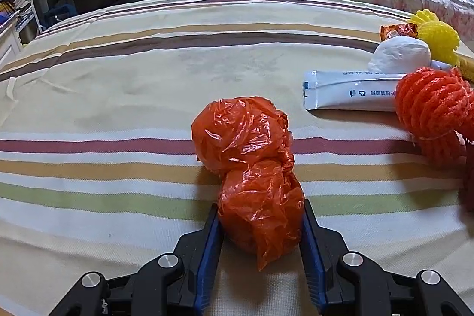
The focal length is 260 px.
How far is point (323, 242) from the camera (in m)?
0.09
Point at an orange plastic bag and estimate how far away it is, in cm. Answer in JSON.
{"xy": [242, 137], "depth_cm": 10.7}
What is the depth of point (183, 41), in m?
0.25
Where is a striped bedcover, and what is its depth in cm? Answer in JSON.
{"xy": [71, 169], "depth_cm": 14.1}
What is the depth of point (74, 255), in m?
0.10
